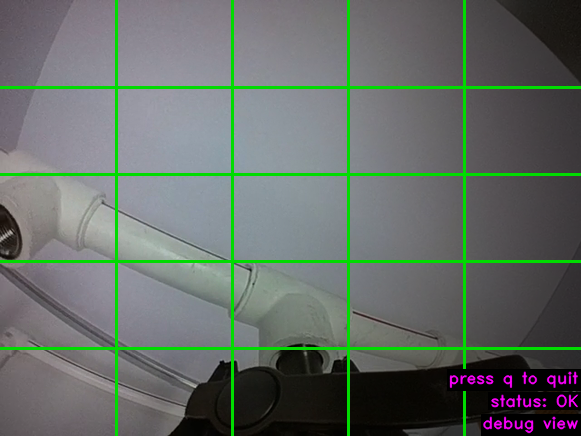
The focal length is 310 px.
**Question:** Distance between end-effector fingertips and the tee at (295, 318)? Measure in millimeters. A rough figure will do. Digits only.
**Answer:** 47

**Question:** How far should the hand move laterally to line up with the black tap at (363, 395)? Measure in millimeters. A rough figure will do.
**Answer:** right: 16

